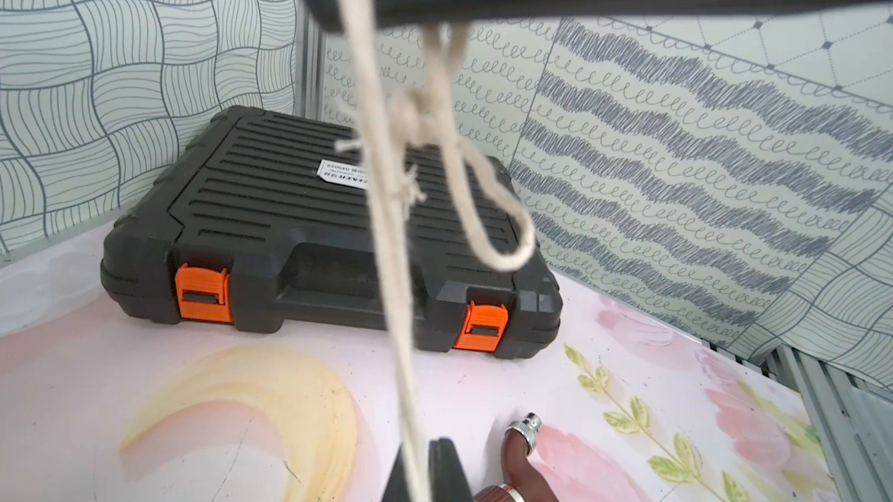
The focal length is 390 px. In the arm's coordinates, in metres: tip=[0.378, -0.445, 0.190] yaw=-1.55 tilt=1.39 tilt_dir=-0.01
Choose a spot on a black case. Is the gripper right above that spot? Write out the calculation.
Black case: at (242, 209)
Where the gripper would land: below the picture
Gap right in the picture ~ -0.140 m
Gap up in the picture ~ 0.235 m
Picture right, in the arm's axes = (cos(yaw), sin(yaw)) = (cos(-1.55), sin(-1.55)) = (0.021, -1.000)
Picture up, in the arm's axes = (-sin(yaw), cos(yaw)) = (1.000, 0.021)
Move = gap right * picture right + gap up * picture up = -0.140 * (0.021, -1.000) + 0.235 * (1.000, 0.021) = (0.232, 0.145) m
Target = tip + move = (0.378, -0.445) + (0.232, 0.145) = (0.610, -0.300) m
Length of the move = sqrt(0.232**2 + 0.145**2) = 0.274 m
Lined up (within 0.02 m)? 0.274 >= 0.02, so no
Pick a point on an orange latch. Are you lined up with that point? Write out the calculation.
Orange latch: at (486, 318)
Where the gripper would land: below the picture
Gap right in the picture ~ 0.077 m
Gap up in the picture ~ 0.181 m
Picture right, in the arm's axes = (cos(yaw), sin(yaw)) = (cos(-1.55), sin(-1.55)) = (0.021, -1.000)
Picture up, in the arm's axes = (-sin(yaw), cos(yaw)) = (1.000, 0.021)
Move = gap right * picture right + gap up * picture up = 0.077 * (0.021, -1.000) + 0.181 * (1.000, 0.021) = (0.183, -0.073) m
Target = tip + move = (0.378, -0.445) + (0.183, -0.073) = (0.561, -0.518) m
Length of the move = sqrt(0.183**2 + (-0.073)**2) = 0.197 m
Lined up (within 0.02 m)? 0.197 >= 0.02, so no
